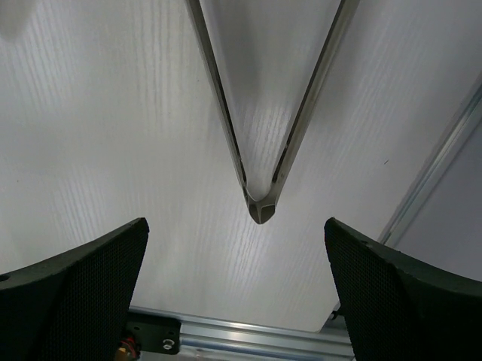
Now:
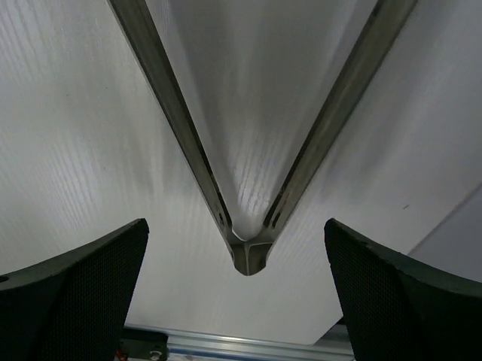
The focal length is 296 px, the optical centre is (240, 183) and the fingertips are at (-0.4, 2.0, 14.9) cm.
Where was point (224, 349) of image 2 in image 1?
[235, 339]
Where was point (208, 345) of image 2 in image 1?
[220, 335]
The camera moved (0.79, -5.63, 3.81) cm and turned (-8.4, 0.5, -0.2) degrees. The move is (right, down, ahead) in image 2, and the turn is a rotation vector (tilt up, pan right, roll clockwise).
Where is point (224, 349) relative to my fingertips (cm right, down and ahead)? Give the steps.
In image 1: (235, 339)
Lens distortion: small
Corrected for the turn = (235, 339) rotated by (8.4, -0.5, 0.2) degrees = (232, 287)
Disparity in y = 287 - 349 = -62 px
Pixels from centre = 287 - 183 = 104 px
Depth = (focal length × move down - pixels from centre × move ahead) / disparity = (296 × (-5.63) - 104 × 3.81) / (-62) = (-1666.48 - 396.24) / (-62) = -2062.72 / (-62) = 33.3 cm
Right of the camera ≈ -1.8 cm
Down from the camera ≈ 18.9 cm
Offset = (right, down, depth) - fingertips = (-1.8, 18.9, 33.3) - (-0.4, 2.0, 14.9) = (-1.4, 16.9, 18.4) cm
Would the fingertips close on that exact spot? no
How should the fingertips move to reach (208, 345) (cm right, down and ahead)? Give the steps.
In image 1: (220, 335)
Lens distortion: small
Corrected for the turn = (220, 335) rotated by (8.4, -0.5, 0.2) degrees = (218, 284)
Disparity in y = 284 - 345 = -61 px
Pixels from centre = 284 - 183 = 101 px
Depth = (focal length × move down - pixels from centre × move ahead) / disparity = (296 × (-5.63) - 101 × 3.81) / (-61) = (-1666.48 - 384.81) / (-61) = -2051.29 / (-61) = 33.6 cm
Right of the camera ≈ -3.7 cm
Down from the camera ≈ 18.7 cm
Offset = (right, down, depth) - fingertips = (-3.7, 18.7, 33.6) - (-0.4, 2.0, 14.9) = (-3.3, 16.7, 18.7) cm
Would the fingertips close on that exact spot? no
